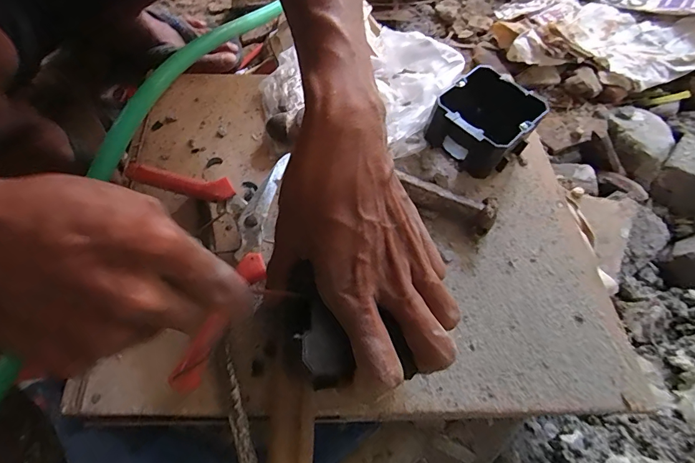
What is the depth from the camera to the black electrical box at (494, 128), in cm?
33.5
